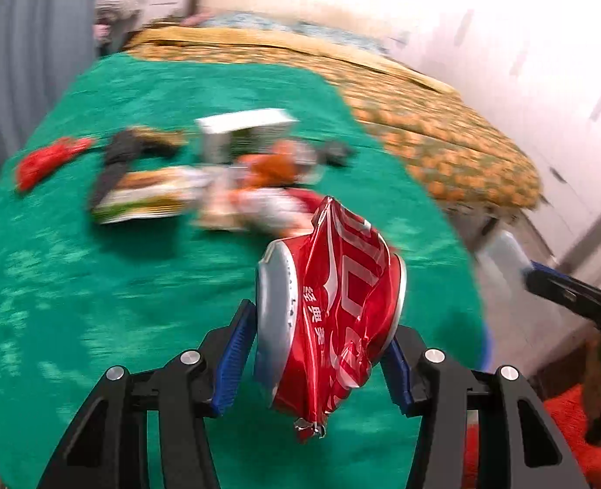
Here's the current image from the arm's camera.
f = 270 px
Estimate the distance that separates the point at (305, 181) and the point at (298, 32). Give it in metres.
1.932 metres
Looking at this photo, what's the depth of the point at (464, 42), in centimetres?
161.2 centimetres
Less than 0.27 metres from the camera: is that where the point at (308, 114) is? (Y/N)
N
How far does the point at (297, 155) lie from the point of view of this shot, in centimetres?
26.1 centimetres
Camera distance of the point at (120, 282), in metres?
0.178 metres
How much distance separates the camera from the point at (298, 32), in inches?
59.5 inches
